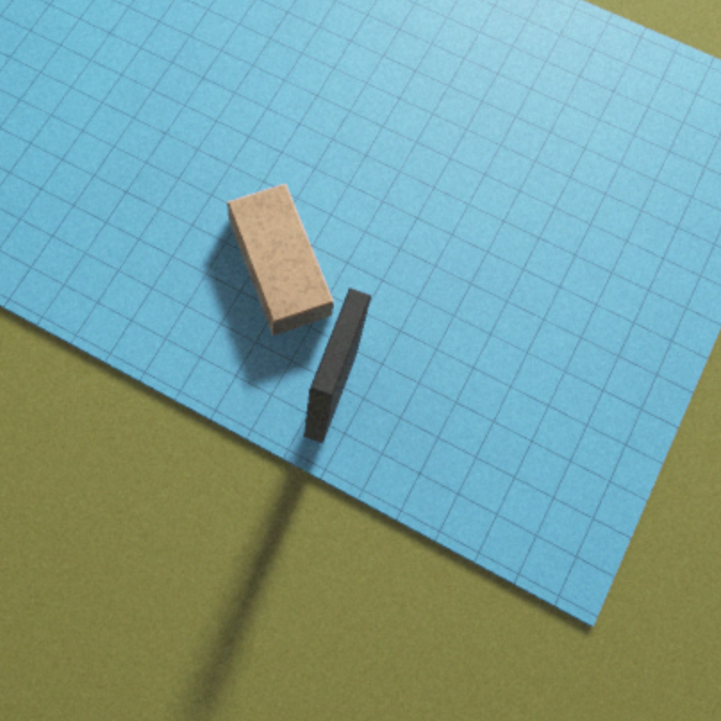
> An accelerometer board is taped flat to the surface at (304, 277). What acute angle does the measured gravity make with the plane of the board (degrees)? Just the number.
90
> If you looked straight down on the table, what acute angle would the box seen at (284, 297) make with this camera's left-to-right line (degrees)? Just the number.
69
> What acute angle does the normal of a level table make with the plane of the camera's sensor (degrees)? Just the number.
71
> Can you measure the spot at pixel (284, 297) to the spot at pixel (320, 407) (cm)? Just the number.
6
